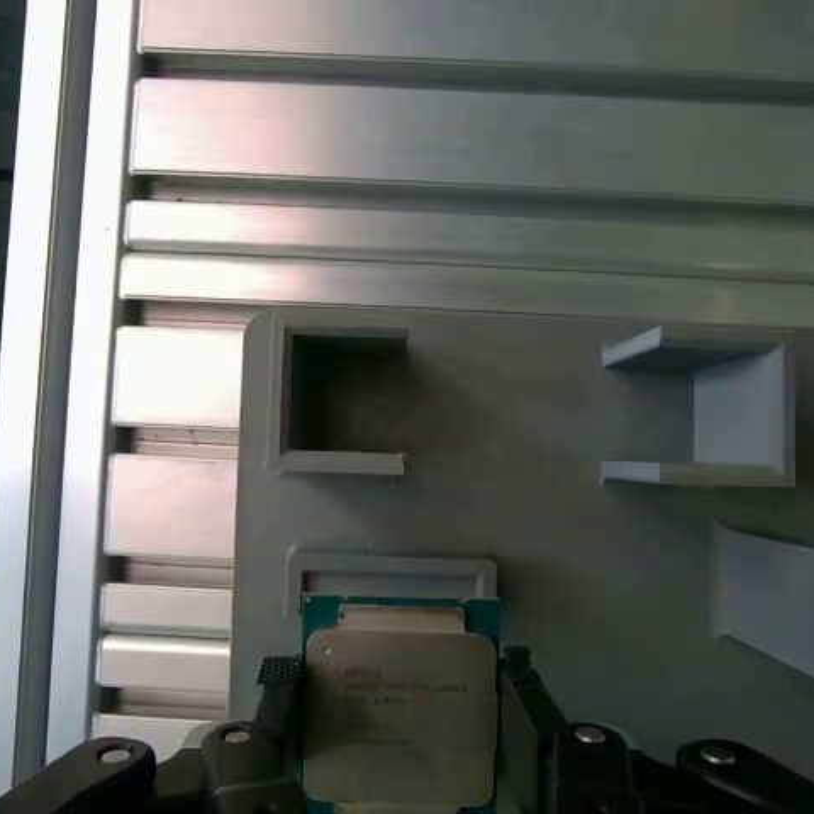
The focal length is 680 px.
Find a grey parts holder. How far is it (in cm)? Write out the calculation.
Pixel: (736, 433)
Opposite edges: (696, 328), (696, 485)
Apparent span = 485 - 328 = 157 px
Actual span ≈ 3.8 cm
Distance from the camera = focal length * actual span / apparent span = 680 * 3.8 / 157 = 16.5 cm
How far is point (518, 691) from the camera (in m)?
0.138
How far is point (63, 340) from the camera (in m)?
0.212
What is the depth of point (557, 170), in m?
0.210
